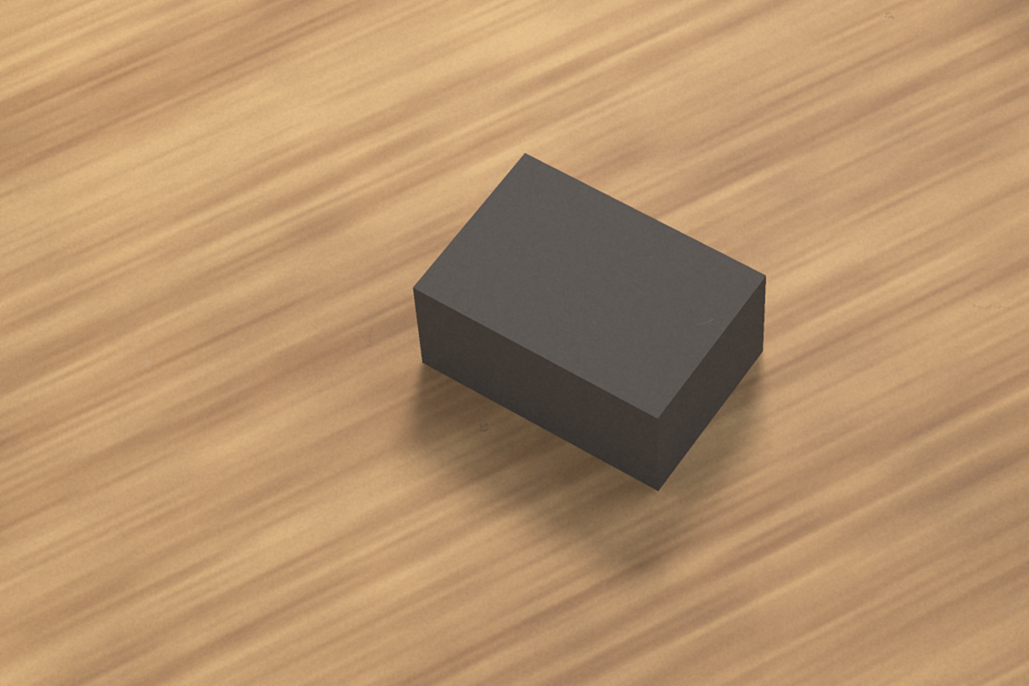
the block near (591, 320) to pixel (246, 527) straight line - 89 millimeters
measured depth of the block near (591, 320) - 656 millimeters
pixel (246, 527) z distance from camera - 666 millimeters
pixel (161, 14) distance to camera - 750 millimeters
